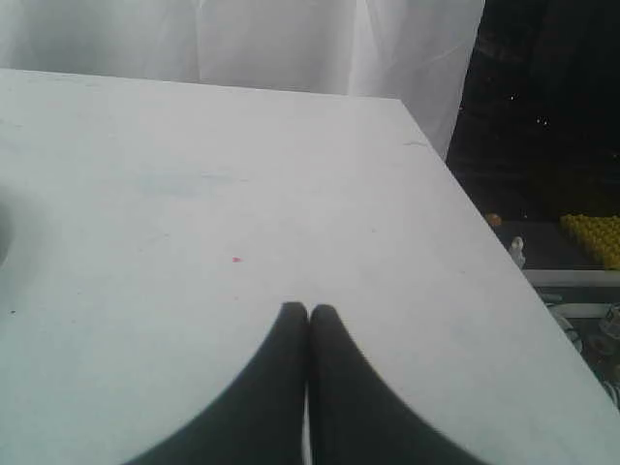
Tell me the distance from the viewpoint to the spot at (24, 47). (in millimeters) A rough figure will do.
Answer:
763 millimetres
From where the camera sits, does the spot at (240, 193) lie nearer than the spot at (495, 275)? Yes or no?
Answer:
No
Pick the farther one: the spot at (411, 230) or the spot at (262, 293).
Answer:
The spot at (411, 230)
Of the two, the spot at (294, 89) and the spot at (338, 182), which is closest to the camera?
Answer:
The spot at (338, 182)
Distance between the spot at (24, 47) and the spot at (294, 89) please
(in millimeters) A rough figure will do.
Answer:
434 millimetres
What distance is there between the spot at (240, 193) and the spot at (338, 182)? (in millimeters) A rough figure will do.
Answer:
112 millimetres
